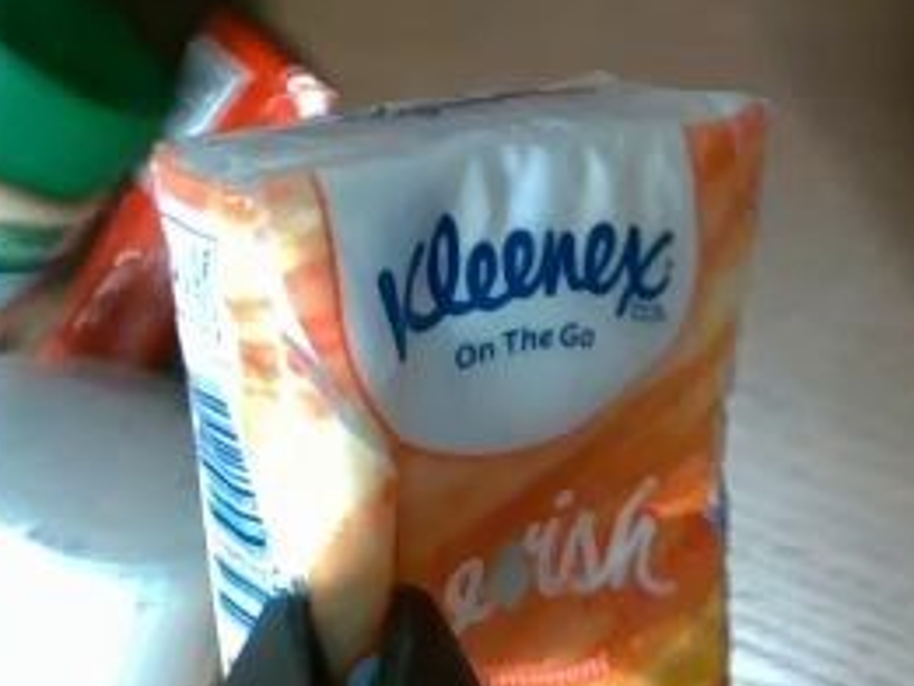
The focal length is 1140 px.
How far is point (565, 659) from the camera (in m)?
0.106
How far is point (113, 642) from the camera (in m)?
0.212
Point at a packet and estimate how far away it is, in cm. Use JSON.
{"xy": [464, 260], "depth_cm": 8.8}
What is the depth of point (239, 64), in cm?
24.7
